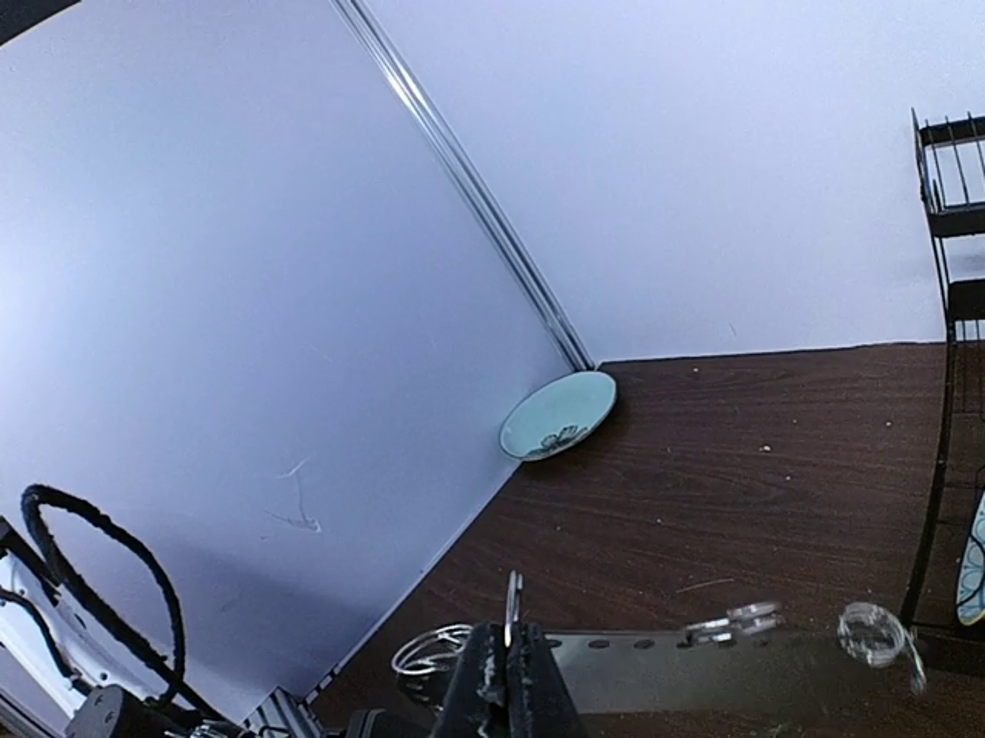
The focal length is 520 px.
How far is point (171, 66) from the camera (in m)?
0.525
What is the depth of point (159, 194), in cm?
53.3
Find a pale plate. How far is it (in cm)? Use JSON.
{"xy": [565, 408], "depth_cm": 80.8}
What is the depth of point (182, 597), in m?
0.530
